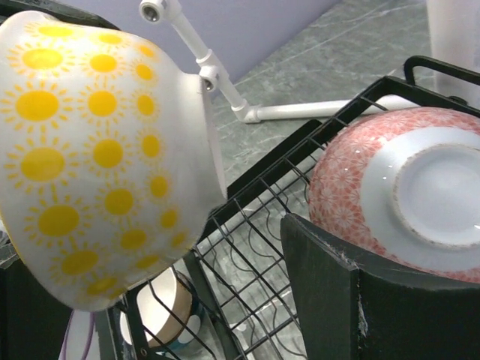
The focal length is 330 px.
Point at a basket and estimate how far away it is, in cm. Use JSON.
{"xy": [234, 265], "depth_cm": 51.0}
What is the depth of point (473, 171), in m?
0.144
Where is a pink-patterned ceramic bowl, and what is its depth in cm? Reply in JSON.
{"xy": [411, 191], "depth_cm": 14.9}
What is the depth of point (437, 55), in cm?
20.2
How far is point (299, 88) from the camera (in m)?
0.655
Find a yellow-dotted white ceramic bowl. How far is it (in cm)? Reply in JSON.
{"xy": [99, 139], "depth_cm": 8.8}
